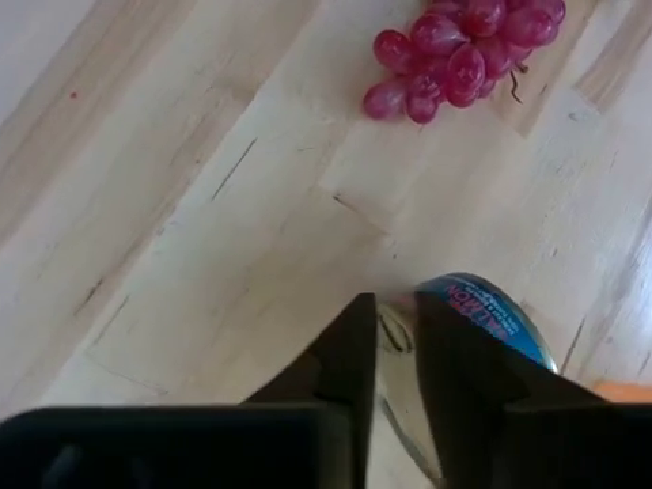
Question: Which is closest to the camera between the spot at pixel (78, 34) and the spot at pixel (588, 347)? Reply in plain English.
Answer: The spot at pixel (78, 34) is closer to the camera.

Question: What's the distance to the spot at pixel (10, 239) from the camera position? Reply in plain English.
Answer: Approximately 18.4 cm.

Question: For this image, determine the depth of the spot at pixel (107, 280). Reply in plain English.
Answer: 19.2 cm, roughly.

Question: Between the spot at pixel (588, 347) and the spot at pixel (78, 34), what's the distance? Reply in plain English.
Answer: roughly 30.5 cm

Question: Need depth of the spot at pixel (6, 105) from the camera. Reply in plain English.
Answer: The spot at pixel (6, 105) sits about 18.6 cm away.

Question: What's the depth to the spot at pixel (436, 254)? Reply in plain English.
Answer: Approximately 22.8 cm.

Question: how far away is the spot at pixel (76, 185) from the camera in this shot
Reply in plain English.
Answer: I'd estimate 19.1 cm.

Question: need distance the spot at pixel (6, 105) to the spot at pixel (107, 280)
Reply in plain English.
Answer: Just about 8.0 cm.

